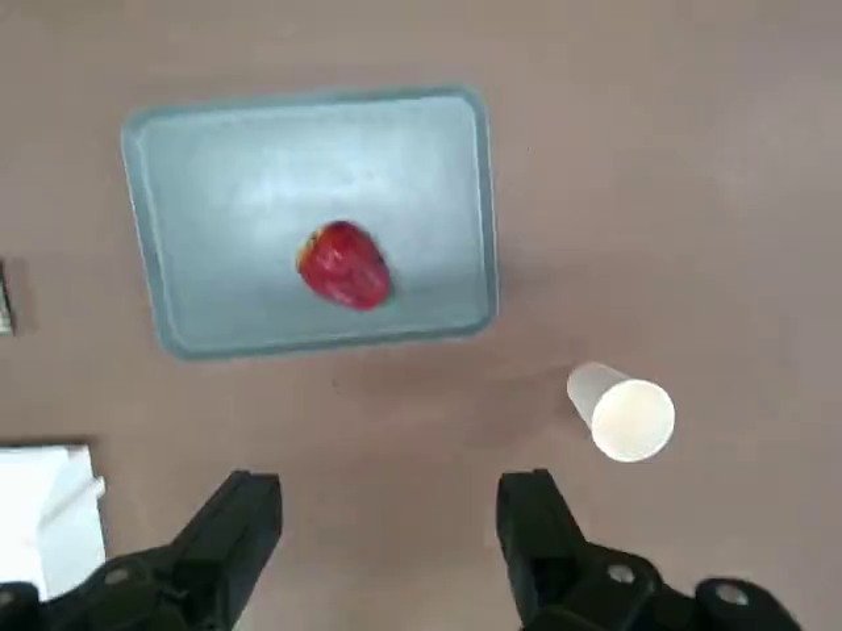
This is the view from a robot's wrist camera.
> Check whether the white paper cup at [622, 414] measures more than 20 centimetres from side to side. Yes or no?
No
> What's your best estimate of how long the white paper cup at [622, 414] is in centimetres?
10.5 centimetres
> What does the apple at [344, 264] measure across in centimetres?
9.1 centimetres
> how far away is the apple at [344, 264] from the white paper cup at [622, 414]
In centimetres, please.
28.8 centimetres
